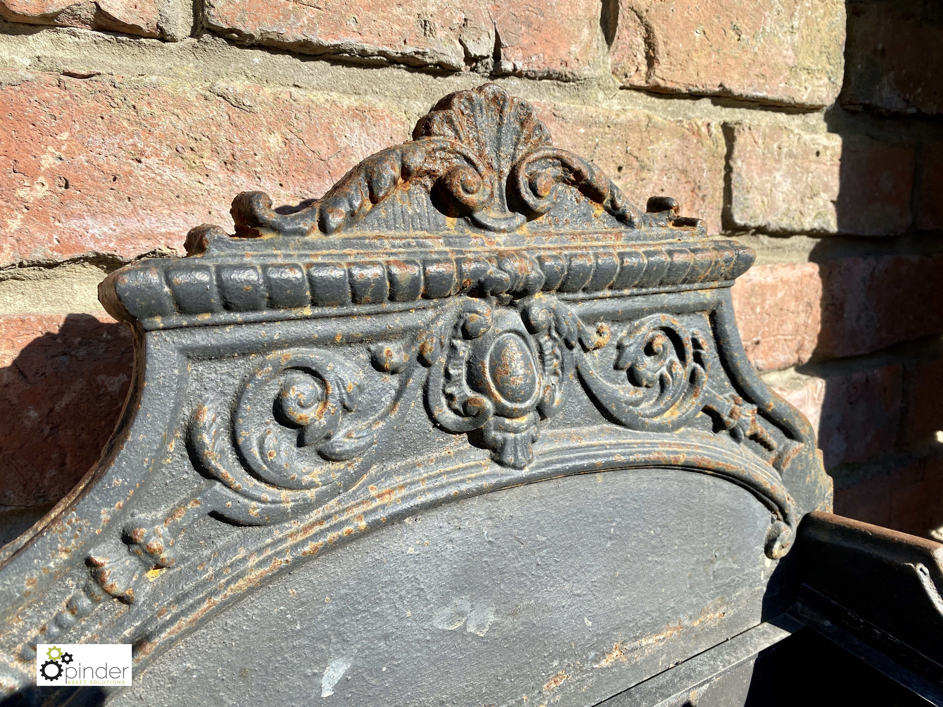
1. If I'm looking through this camera, how far away is the spot at <506, 30>? Give it in inches.
About 21.2 inches
2. From where the camera sits, does the curved iron scrollwork located at <455, 174> lie nearer than the weathered brick located at <817, 183>?
Yes
3. What is the depth value of the spot at <24, 47>? Give it in inches.
About 16.8 inches
